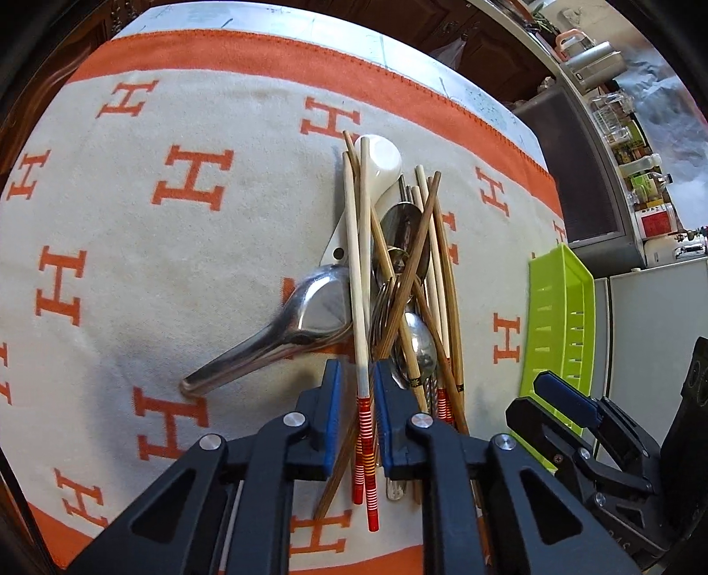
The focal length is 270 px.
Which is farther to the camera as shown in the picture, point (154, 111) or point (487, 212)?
point (487, 212)

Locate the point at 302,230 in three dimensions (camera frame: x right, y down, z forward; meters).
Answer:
(-0.029, -0.041, 0.157)

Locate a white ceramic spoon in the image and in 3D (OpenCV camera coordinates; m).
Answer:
(380, 159), at (0.019, -0.094, 0.165)

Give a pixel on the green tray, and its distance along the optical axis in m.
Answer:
(557, 309), 0.201 m

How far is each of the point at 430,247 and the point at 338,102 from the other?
14.0 centimetres

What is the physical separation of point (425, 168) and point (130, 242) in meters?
0.223

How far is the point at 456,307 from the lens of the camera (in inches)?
7.53

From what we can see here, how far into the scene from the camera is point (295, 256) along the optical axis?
0.154 m

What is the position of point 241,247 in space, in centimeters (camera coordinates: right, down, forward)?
(-6.2, -2.9, 14.2)

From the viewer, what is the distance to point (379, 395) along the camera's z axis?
9.5cm

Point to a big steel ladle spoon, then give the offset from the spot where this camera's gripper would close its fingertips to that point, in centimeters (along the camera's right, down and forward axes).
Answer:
(319, 309), offset (-1.6, -3.0, 0.2)

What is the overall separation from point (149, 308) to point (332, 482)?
0.146 meters

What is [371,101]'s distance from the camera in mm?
193

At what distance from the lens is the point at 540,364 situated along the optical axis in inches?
8.11

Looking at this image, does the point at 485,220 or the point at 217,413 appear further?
the point at 485,220

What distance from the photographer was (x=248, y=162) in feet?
0.483

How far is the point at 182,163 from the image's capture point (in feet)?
0.426

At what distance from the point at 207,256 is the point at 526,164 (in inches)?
15.61

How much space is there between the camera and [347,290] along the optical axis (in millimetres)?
144

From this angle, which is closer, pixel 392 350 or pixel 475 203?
pixel 392 350
